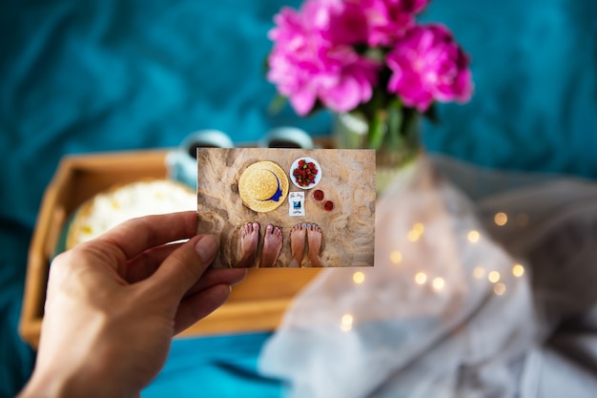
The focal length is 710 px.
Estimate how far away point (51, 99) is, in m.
1.474
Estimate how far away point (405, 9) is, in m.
0.965
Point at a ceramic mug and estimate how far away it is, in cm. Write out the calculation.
Position in the image: (189, 155)
Opposite edges: (169, 177), (219, 131)
Size in pixels = sqrt((219 - 169)**2 + (177 - 131)**2) = 68 px
Real size ~ 10.7 cm
Distance = focal length * real size / size in pixels = 710 * 10.7 / 68 = 111.7 cm
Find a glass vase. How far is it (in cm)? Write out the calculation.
Position in the image: (384, 142)
Opposite edges: (334, 125), (418, 154)
Size in pixels = sqrt((418 - 334)**2 + (154 - 125)**2) = 89 px
Real size ~ 14.3 cm
Distance = focal length * real size / size in pixels = 710 * 14.3 / 89 = 114.1 cm
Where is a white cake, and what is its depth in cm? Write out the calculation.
Position in the image: (128, 207)
Opposite edges: (70, 225), (190, 188)
Size in pixels = sqrt((190 - 70)**2 + (225 - 188)**2) = 126 px
Real size ~ 16.1 cm
Distance = focal length * real size / size in pixels = 710 * 16.1 / 126 = 90.7 cm
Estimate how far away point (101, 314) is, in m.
0.683
